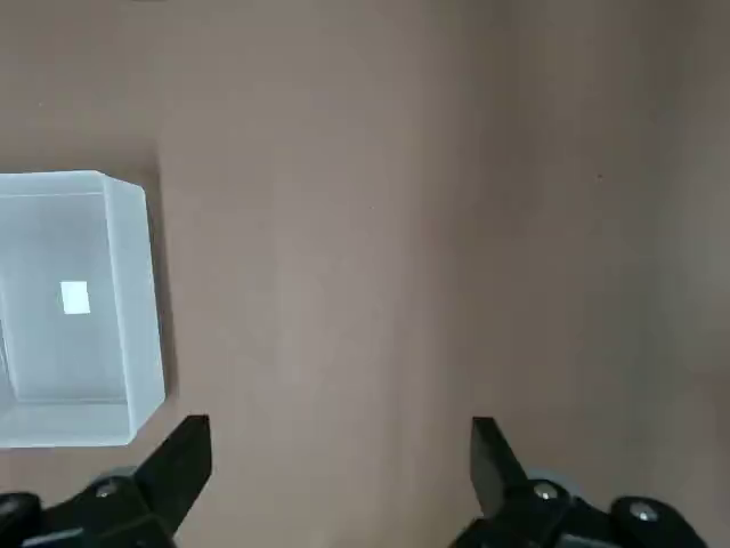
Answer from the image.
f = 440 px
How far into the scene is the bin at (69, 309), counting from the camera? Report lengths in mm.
615 millimeters
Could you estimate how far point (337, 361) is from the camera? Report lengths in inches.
24.3 inches
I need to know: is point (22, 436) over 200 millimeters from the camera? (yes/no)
yes
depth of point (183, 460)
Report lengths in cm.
12.0 centimeters
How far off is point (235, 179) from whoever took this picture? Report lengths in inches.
23.1 inches
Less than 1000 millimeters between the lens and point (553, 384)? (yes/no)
yes
